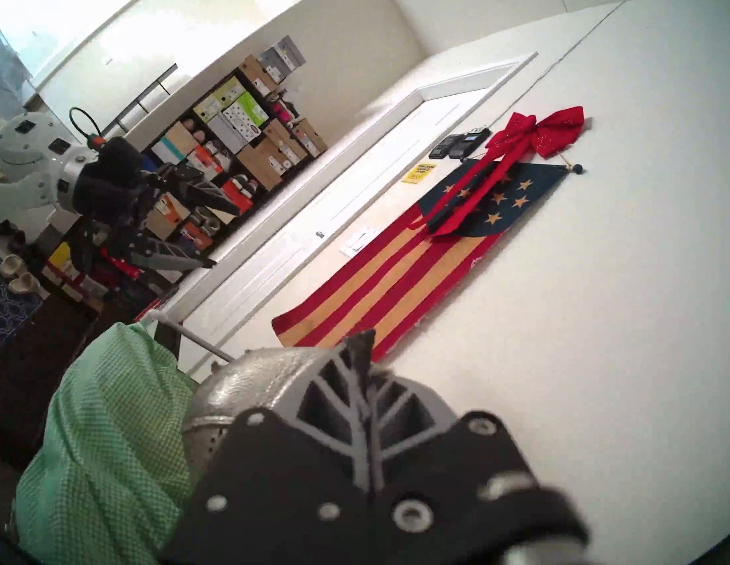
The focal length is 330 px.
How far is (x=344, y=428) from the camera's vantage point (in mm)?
87

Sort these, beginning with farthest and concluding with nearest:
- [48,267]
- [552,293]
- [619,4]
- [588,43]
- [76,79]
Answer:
[76,79] > [48,267] > [619,4] > [588,43] > [552,293]

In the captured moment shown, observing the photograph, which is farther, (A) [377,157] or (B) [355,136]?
(B) [355,136]

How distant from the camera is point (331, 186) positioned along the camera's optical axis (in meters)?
1.802

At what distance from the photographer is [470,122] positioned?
42.15 inches

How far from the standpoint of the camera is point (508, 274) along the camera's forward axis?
551mm

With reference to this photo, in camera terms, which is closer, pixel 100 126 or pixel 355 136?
pixel 355 136

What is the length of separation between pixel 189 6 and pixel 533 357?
514.5 centimetres

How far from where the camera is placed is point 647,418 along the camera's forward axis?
0.968 feet

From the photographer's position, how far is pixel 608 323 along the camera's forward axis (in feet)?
1.284

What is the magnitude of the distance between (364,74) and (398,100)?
0.588 meters

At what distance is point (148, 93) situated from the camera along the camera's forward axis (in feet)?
11.076

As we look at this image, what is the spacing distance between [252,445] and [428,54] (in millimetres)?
3089

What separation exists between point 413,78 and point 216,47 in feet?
9.766

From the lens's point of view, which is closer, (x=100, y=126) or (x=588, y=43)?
(x=588, y=43)

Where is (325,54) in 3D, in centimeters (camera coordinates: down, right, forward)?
(-160.1, -28.0, 207.6)

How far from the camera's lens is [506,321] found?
49.5 centimetres

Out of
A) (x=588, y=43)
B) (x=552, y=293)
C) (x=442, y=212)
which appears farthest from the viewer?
(x=588, y=43)

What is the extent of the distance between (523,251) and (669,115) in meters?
0.460

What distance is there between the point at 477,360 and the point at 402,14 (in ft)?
9.329

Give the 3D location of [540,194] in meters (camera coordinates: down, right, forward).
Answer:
(-0.181, 0.361, 0.628)

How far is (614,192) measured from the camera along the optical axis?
1.687 ft

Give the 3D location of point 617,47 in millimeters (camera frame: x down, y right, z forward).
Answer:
(-771, 837, 828)
